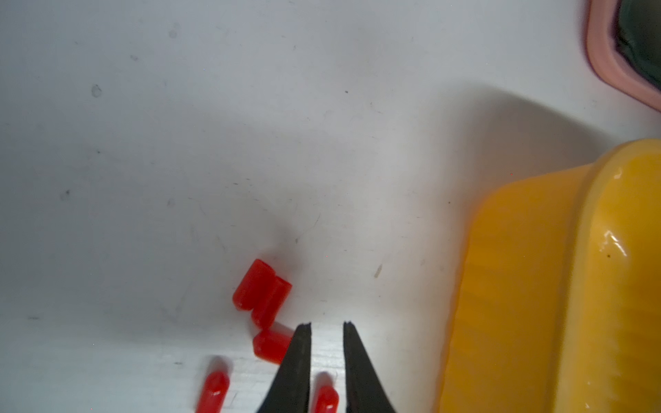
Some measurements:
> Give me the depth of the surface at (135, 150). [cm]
approx. 11.3 centimeters
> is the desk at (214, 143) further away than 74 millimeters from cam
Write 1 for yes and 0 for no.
1
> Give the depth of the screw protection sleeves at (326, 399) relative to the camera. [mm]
approx. 119 millimeters
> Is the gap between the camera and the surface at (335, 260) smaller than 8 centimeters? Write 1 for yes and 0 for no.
0
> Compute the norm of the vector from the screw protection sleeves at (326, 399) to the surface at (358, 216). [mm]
approx. 90 millimeters
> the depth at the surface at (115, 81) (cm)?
approx. 11.3 centimeters
